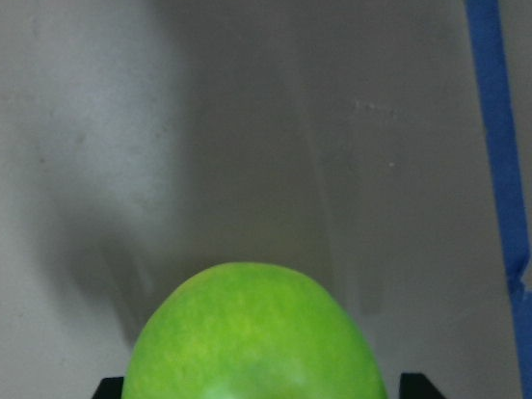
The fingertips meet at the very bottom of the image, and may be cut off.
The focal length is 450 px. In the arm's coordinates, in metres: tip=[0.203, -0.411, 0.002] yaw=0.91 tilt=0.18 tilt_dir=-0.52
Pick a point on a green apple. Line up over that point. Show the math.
Green apple: at (250, 362)
Spot straight below the gripper: (257, 363)
Gap right in the image ≈ -0.006 m
Gap up in the image ≈ 0.032 m
Image right, in the arm's axes = (cos(yaw), sin(yaw)) = (cos(0.91), sin(0.91)) = (0.614, 0.790)
Image up, in the arm's axes = (-sin(yaw), cos(yaw)) = (-0.790, 0.614)
Move = gap right · image right + gap up · image up = -0.006 · (0.614, 0.790) + 0.032 · (-0.790, 0.614) = (-0.029, 0.015) m
New position = tip + move = (0.203, -0.411) + (-0.029, 0.015) = (0.174, -0.396) m
Length of the move = √((-0.029)² + 0.015²) = 0.033 m
Lined up before the move (within 0.02 m)? 0.033 ≥ 0.02, so no
